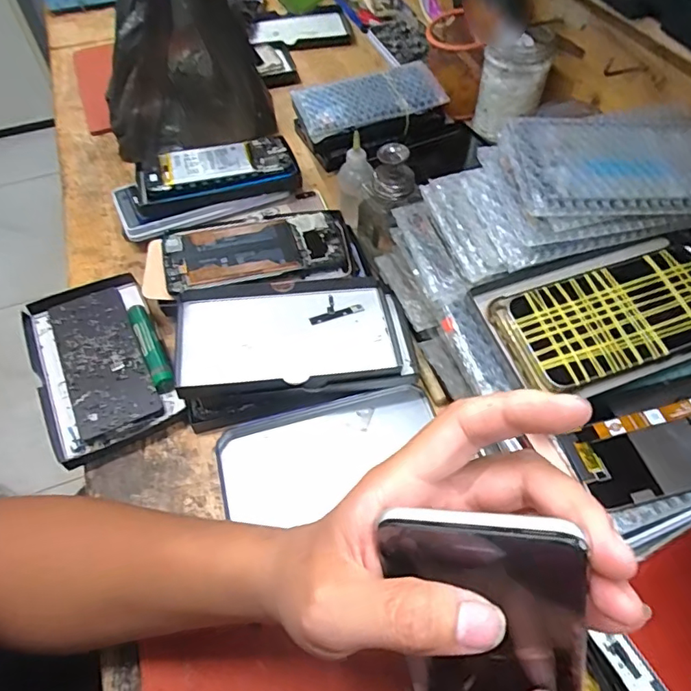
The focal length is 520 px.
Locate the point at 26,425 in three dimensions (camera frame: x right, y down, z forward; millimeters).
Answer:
(-720, 180, 1168)

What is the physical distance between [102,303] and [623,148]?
1.475 ft

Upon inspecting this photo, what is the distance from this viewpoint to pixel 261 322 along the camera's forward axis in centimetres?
44.3

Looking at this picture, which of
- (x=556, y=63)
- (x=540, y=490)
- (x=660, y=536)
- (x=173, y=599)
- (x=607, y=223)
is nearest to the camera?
(x=540, y=490)

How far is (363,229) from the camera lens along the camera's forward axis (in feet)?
1.771

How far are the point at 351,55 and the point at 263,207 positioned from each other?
387 millimetres

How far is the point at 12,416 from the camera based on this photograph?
1167 millimetres

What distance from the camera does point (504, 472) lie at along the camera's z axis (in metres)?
0.211

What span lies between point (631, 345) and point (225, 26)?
22.67 inches

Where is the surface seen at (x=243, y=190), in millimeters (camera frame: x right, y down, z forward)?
(-110, -167, 554)

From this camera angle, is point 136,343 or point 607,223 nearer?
point 607,223

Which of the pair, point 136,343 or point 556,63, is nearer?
point 136,343

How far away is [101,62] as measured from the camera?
82.2 centimetres

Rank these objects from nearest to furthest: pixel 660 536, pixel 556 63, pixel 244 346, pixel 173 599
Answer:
1. pixel 173 599
2. pixel 660 536
3. pixel 244 346
4. pixel 556 63

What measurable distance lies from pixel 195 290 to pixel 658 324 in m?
0.356

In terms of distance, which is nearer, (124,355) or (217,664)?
(217,664)

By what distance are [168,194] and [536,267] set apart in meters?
0.376

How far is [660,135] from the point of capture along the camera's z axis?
1.216 ft

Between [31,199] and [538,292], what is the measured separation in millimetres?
1531

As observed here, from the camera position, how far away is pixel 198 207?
1.767 ft

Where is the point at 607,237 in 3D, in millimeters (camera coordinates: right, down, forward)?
(183, -76, 360)

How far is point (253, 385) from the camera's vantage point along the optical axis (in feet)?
1.300

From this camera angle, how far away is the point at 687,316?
346 millimetres
